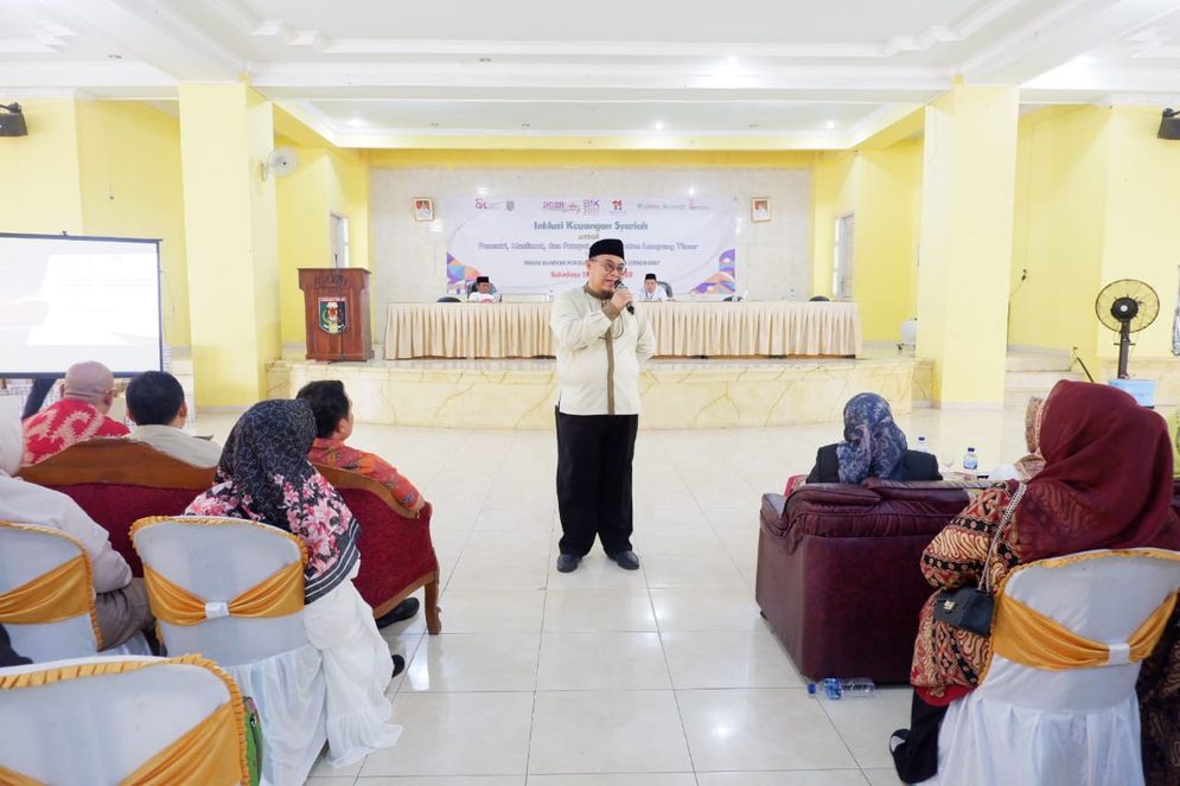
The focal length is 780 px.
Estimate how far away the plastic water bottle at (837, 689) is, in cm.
240.0
